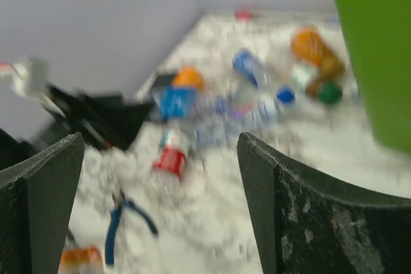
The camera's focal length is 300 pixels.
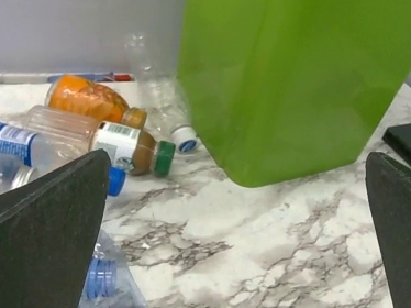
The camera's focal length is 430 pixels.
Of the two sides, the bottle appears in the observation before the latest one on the right.
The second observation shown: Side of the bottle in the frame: left.
